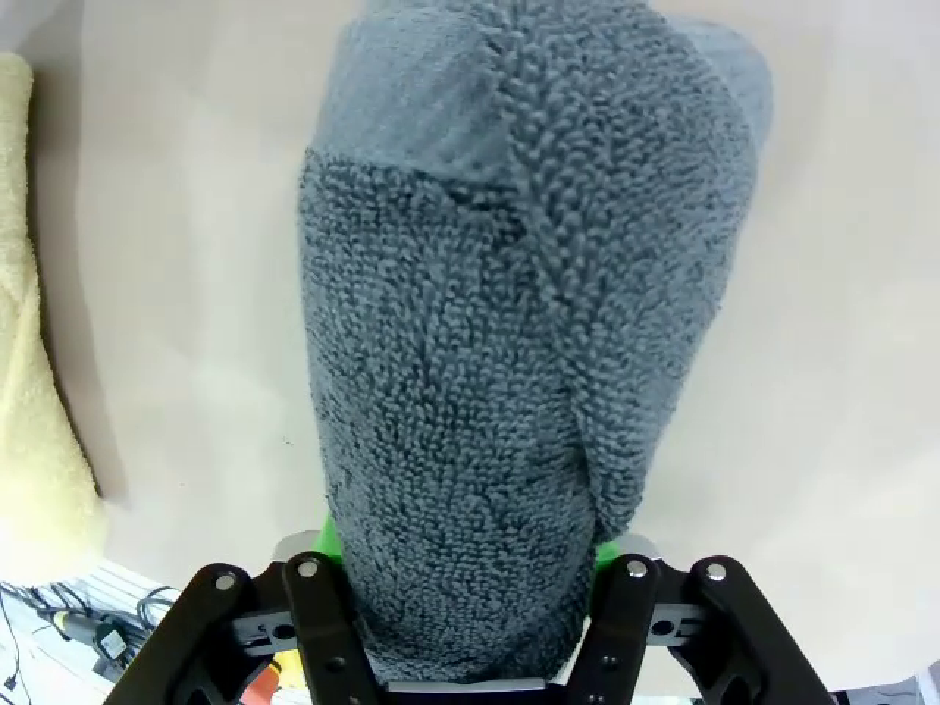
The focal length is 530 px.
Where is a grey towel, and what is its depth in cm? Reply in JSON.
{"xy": [526, 184], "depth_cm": 6.3}
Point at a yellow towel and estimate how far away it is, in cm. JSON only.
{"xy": [50, 505], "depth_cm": 16.6}
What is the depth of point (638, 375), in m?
0.08
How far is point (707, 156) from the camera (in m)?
0.07
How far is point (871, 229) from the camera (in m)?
0.11
